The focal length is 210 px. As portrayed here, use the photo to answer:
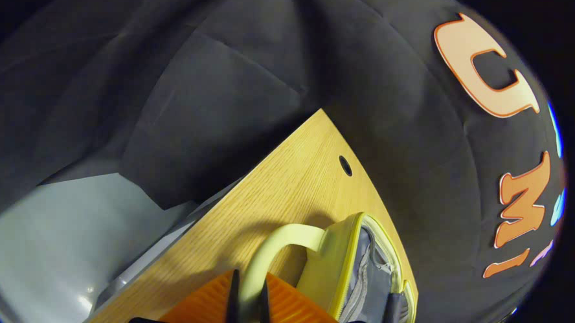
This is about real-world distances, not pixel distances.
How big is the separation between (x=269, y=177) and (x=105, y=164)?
0.71m

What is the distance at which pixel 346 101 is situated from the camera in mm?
572

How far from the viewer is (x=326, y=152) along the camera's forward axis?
46.2cm

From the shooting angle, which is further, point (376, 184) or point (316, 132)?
point (376, 184)

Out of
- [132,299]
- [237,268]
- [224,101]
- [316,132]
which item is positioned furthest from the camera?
[224,101]

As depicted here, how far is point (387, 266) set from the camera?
0.941 feet

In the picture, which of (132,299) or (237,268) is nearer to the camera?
(132,299)

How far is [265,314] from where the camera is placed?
0.08 metres

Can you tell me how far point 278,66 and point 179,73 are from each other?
297 millimetres

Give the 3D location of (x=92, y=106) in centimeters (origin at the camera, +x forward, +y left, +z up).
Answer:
(34.0, 48.2, 19.0)

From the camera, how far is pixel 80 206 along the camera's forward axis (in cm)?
45.0

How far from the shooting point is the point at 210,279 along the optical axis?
0.11 metres

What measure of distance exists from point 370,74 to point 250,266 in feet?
1.88

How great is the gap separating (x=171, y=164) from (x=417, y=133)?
0.83m

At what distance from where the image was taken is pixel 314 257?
0.607ft

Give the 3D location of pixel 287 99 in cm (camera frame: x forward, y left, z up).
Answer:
(63.1, -0.6, 22.3)

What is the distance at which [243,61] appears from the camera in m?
0.54

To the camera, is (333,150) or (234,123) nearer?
(333,150)

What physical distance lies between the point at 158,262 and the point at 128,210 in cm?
74.0

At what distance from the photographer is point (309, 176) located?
32.4cm

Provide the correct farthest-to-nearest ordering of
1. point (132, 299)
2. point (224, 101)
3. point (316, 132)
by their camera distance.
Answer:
point (224, 101) → point (316, 132) → point (132, 299)

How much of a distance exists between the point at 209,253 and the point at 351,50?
1.948 feet

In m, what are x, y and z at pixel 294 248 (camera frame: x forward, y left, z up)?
(0.196, -0.010, -0.100)
